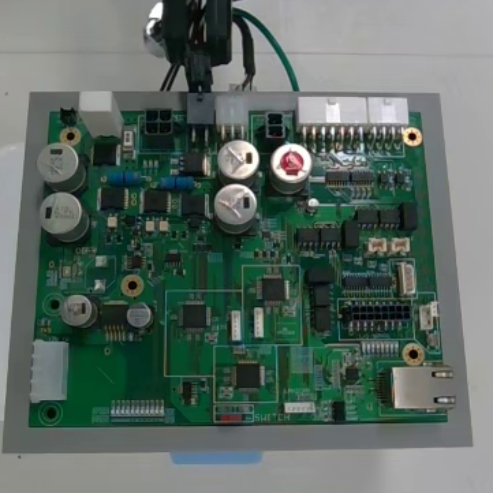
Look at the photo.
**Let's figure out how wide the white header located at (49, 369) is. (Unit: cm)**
1.3 cm

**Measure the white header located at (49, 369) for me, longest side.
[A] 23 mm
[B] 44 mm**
[A] 23 mm

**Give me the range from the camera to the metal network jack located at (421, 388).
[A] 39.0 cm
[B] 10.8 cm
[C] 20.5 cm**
[C] 20.5 cm

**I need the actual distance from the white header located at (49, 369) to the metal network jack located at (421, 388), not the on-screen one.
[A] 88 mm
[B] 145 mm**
[B] 145 mm

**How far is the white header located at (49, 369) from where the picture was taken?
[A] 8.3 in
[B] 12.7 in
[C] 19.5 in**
[A] 8.3 in

